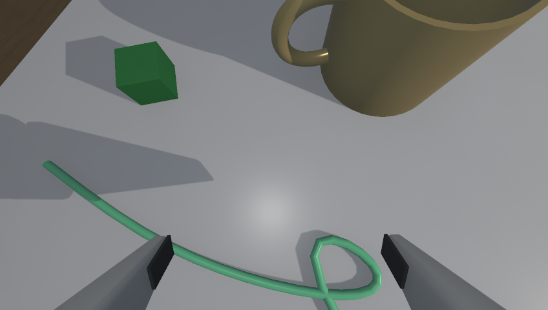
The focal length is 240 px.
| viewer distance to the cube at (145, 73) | 15.9 centimeters |
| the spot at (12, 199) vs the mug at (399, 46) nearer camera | the mug at (399, 46) |
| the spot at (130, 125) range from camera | 18.2 centimeters |
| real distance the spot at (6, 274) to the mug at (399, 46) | 27.2 centimeters |
